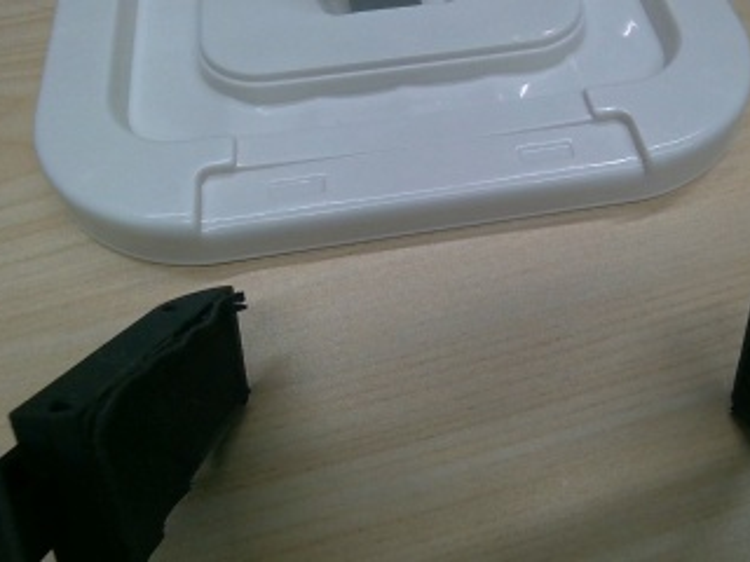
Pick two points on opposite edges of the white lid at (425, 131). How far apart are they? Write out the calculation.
True span ≈ 15.5 cm
Endpoints: (38, 131), (730, 131)
Span in pixels = 730 − 38 = 692 px
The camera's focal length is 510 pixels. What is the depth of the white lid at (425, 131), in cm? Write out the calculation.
Distance from the camera = focal length × true span ÷ span in pixels = 510 × 15.5 ÷ 692 = 11.4 cm
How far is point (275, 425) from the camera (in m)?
0.098
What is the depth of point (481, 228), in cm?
11.6
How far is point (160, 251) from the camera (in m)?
0.109
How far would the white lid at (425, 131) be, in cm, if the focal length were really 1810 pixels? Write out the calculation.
Distance from the camera = focal length × true span ÷ span in pixels = 1810 × 15.5 ÷ 692 = 40.5 cm
